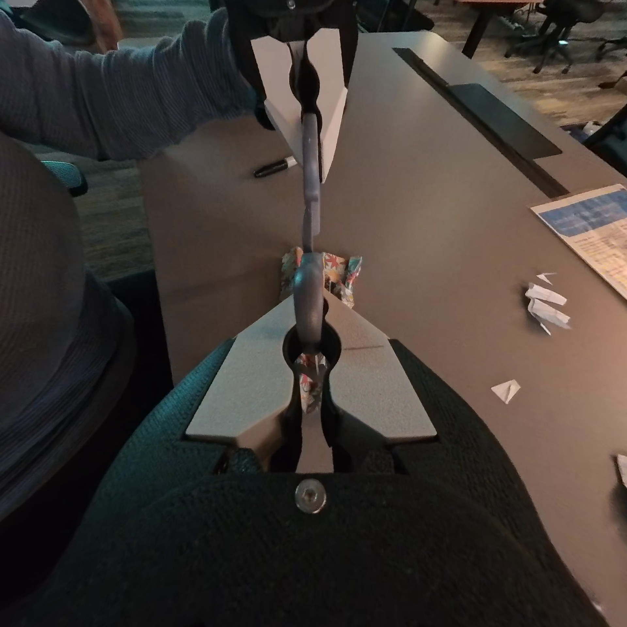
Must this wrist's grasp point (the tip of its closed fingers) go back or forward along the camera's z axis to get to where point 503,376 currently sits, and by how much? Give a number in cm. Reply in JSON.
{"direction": "forward", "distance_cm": 10.9}

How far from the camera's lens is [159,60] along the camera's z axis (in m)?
0.265

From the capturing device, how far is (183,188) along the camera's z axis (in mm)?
340

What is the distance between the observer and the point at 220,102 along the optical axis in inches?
11.12

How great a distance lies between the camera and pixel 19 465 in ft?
0.771

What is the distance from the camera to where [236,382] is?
7.9 cm

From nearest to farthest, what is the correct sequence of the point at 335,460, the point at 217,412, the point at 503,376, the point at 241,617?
the point at 241,617 < the point at 217,412 < the point at 335,460 < the point at 503,376

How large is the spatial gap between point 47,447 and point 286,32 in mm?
413

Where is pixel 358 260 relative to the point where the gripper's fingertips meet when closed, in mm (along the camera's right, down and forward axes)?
(50, -46, 142)

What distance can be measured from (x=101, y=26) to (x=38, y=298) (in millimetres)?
2998

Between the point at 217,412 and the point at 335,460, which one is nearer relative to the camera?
the point at 217,412

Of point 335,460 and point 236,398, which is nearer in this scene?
point 236,398

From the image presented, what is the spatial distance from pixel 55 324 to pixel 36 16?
1.368 feet

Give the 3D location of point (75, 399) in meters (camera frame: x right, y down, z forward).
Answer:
(-0.244, 0.088, 0.270)

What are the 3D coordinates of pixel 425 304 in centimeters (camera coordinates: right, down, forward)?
(12.5, -1.0, 29.4)

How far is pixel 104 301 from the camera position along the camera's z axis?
33.0 centimetres

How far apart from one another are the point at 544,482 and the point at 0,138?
544mm

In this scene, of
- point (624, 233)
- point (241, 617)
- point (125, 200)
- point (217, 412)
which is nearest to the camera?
point (241, 617)

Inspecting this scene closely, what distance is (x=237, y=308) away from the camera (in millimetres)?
269

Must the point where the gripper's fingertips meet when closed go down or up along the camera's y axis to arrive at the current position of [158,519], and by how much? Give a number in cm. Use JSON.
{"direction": "down", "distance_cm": 5.0}

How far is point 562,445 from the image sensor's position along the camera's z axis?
0.237 m

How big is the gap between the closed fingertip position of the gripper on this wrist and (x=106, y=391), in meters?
0.295

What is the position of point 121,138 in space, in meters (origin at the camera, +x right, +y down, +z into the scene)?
(-0.221, -0.202, 0.303)

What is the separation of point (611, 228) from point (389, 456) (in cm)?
55.4

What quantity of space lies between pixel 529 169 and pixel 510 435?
1.460 feet

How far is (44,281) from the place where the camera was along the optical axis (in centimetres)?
22.9

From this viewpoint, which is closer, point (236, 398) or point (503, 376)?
point (236, 398)
